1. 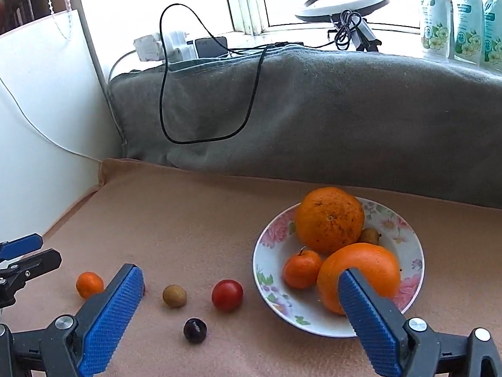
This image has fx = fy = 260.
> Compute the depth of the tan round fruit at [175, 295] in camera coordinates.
261 millimeters
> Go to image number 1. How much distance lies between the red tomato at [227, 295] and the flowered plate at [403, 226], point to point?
206 millimeters
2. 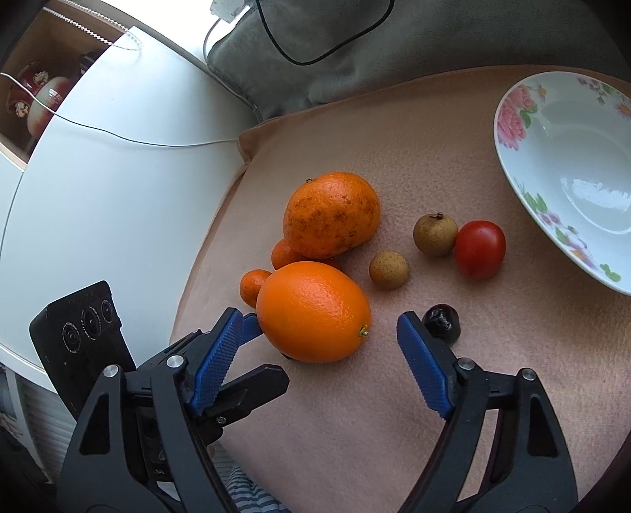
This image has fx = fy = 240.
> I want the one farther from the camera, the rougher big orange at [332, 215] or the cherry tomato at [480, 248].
the rougher big orange
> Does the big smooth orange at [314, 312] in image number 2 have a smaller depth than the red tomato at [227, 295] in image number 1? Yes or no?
yes
